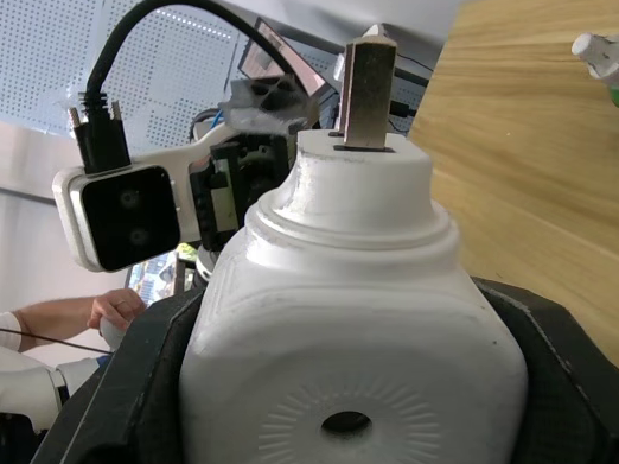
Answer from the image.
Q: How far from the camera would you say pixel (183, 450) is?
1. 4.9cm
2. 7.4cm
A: 2. 7.4cm
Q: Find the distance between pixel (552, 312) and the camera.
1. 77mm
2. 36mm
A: 1. 77mm
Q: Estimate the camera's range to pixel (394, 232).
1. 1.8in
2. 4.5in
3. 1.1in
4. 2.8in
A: 4. 2.8in
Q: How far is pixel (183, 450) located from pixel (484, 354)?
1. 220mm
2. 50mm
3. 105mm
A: 2. 50mm
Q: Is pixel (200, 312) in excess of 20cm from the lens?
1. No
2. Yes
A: 1. No
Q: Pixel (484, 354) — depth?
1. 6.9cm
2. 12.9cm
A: 1. 6.9cm
